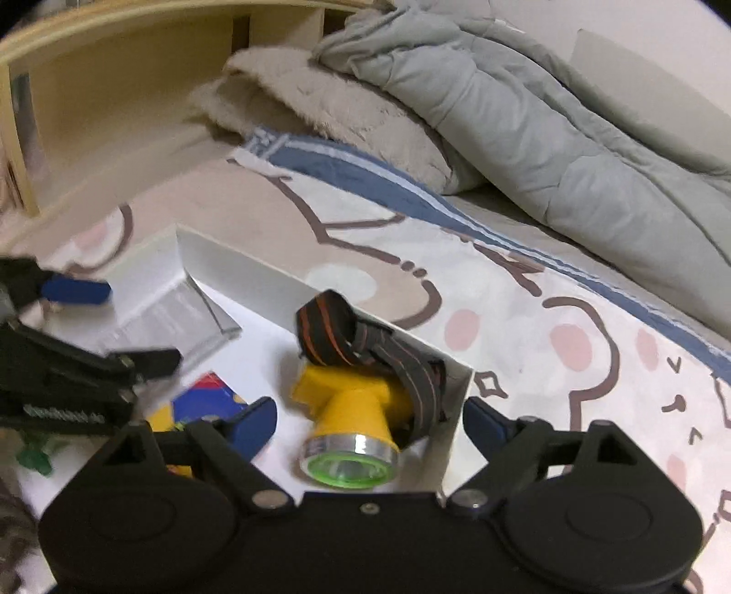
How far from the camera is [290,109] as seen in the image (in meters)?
0.43

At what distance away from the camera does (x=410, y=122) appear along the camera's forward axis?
0.42 metres

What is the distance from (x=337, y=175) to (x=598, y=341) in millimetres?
344

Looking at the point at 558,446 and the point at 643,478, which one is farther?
the point at 558,446

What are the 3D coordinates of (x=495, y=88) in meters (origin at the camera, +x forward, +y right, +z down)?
(0.388, 0.177, -0.333)

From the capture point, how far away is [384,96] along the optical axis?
0.40 meters

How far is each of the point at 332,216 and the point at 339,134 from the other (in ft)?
0.44

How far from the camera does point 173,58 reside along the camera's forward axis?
1.694ft

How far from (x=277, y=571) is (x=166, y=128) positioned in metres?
0.76

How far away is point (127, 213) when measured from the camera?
282 millimetres

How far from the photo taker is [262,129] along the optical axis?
447mm

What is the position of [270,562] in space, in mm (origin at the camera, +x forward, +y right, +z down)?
(40, -15, 37)

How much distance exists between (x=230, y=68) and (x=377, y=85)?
9.70 inches

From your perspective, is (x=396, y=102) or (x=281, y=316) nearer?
(x=281, y=316)

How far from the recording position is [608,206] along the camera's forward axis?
1.250 ft

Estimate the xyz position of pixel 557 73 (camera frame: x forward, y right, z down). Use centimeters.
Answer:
(48.2, 37.5, -49.7)

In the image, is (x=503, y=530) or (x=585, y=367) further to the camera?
(x=585, y=367)

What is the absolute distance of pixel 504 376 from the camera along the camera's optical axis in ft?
0.83

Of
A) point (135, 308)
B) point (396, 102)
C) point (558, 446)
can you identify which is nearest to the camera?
point (558, 446)

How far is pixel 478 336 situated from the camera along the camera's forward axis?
27.5cm

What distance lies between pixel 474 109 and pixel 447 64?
0.266 ft

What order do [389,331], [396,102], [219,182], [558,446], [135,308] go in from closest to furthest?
[558,446] → [389,331] → [135,308] → [219,182] → [396,102]

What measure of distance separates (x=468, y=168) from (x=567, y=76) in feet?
1.21
